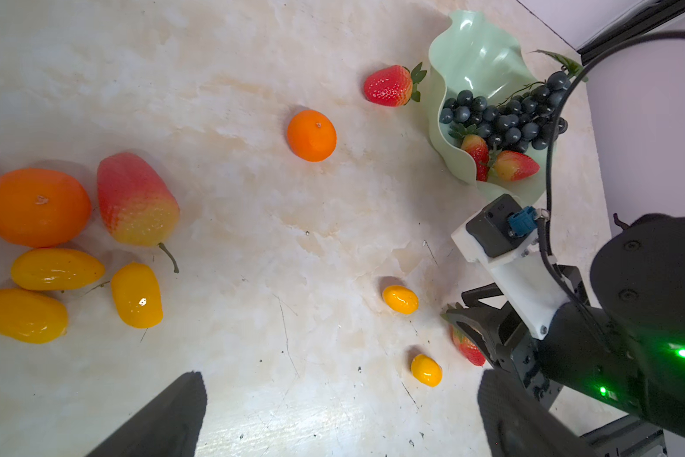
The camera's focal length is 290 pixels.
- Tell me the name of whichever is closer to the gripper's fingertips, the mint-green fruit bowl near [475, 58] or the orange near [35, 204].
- The orange
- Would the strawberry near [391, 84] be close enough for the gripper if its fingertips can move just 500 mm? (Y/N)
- Y
